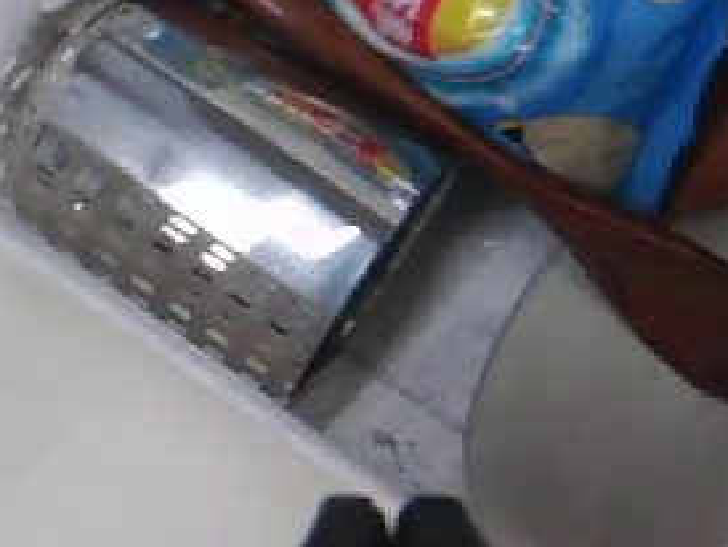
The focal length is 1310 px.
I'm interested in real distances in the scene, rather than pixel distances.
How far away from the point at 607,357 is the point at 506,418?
0.029 metres

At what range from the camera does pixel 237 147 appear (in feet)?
0.874

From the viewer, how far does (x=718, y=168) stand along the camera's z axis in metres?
0.282

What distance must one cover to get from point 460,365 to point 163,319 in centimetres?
7.8

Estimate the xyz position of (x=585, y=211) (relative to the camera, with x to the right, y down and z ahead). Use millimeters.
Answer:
(48, -13, 283)

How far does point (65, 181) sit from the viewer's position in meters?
0.270

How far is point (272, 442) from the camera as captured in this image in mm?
310

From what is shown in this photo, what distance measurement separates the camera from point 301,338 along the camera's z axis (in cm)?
26.6

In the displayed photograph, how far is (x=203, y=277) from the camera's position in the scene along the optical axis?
268mm

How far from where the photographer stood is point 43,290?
0.316 meters

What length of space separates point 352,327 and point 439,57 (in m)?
0.077

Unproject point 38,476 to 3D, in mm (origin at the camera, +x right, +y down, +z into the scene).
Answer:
(-76, 48, 307)

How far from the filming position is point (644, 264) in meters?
0.287

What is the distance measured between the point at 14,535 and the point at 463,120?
0.141 metres

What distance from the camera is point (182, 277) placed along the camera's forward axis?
26.9 cm

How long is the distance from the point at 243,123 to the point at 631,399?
0.116m

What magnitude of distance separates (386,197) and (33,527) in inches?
4.57

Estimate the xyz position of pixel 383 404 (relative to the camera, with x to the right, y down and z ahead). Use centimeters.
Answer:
(0.5, 3.1, 31.2)
